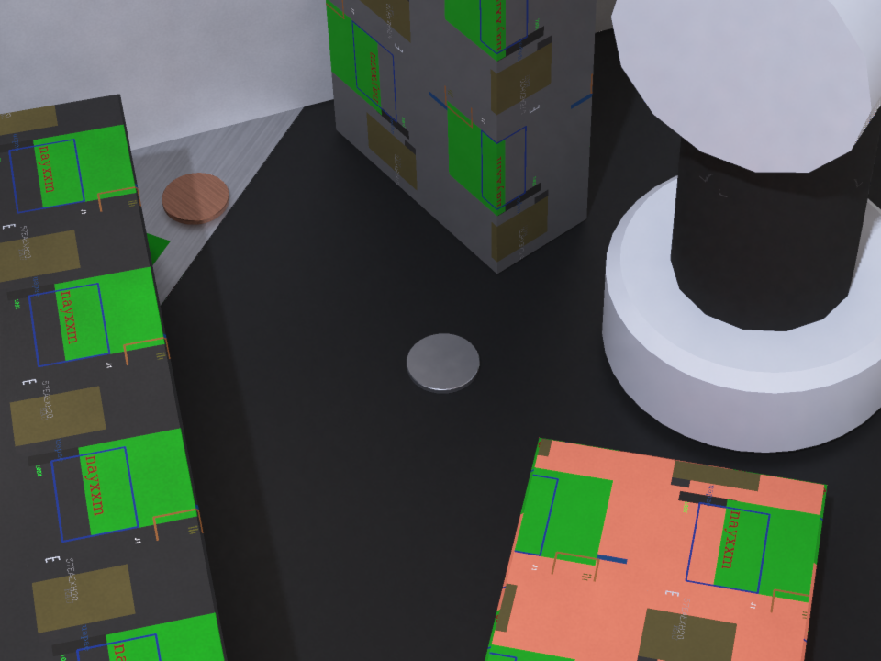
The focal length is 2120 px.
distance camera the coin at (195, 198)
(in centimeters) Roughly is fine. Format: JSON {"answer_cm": 68}
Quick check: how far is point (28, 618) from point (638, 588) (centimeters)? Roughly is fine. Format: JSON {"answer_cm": 15}
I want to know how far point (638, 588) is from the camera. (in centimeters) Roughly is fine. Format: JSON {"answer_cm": 54}
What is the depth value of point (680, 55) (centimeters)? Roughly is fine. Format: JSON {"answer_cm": 52}
